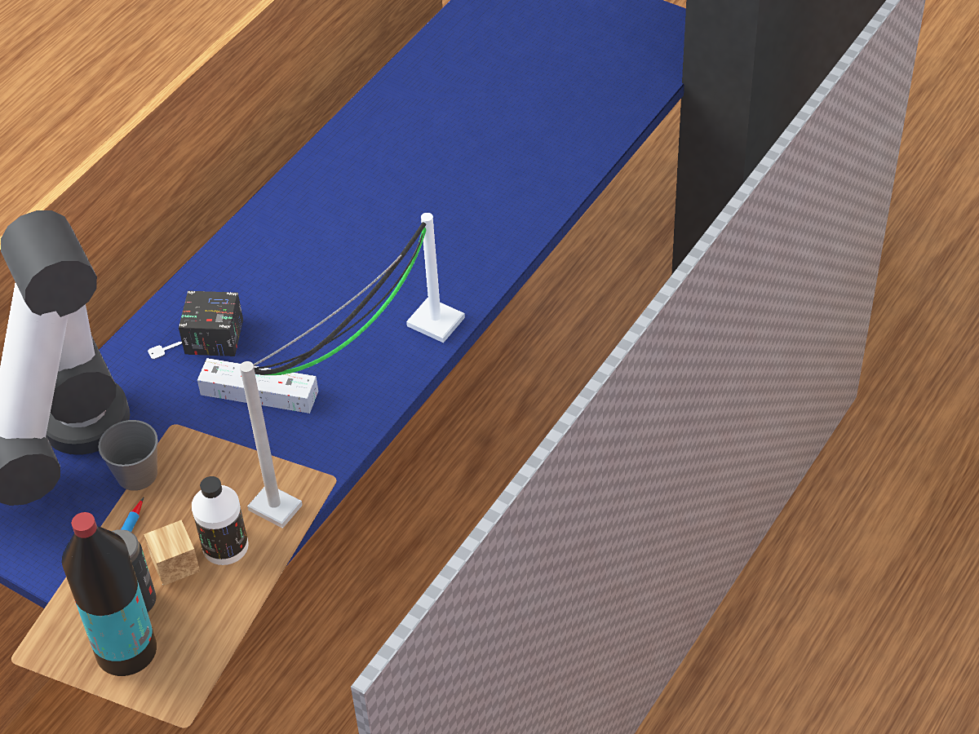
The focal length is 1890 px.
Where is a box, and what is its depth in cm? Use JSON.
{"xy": [270, 388], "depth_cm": 296.7}
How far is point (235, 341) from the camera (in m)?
3.06
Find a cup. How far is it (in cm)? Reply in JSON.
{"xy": [130, 453], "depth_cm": 291.9}
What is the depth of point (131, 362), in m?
3.06
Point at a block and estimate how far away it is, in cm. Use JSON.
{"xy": [172, 552], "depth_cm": 274.2}
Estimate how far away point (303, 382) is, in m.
2.97
